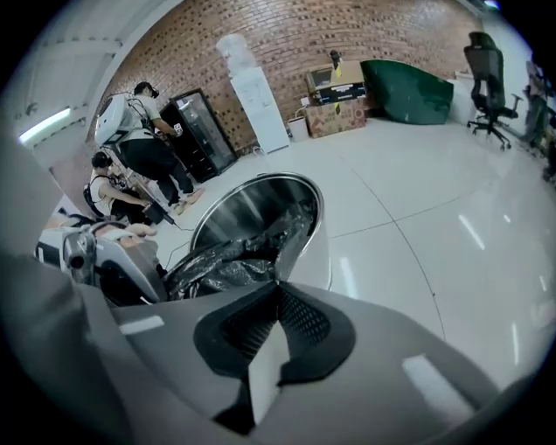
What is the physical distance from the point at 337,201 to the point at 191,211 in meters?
1.21

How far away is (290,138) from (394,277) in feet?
5.49

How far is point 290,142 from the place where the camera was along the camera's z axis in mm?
1376

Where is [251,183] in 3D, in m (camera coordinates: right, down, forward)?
(-0.054, -0.080, 0.257)

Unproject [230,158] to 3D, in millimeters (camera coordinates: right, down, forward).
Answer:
(-646, -859, 1610)

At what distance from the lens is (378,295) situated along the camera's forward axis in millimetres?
283

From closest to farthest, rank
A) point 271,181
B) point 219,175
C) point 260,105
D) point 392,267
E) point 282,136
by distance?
point 271,181 < point 392,267 < point 260,105 < point 282,136 < point 219,175

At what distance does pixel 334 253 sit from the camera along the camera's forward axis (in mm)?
416

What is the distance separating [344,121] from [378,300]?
1.52 meters

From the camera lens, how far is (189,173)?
66.86 inches

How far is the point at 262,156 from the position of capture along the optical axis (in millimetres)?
1349

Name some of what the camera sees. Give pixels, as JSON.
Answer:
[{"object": "bag", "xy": [228, 264]}]

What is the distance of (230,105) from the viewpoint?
1.24 meters

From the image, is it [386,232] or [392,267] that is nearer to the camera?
[392,267]

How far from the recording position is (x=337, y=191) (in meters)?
0.60

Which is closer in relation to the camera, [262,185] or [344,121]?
[262,185]

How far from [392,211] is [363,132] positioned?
1.05m

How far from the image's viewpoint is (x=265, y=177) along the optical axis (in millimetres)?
247
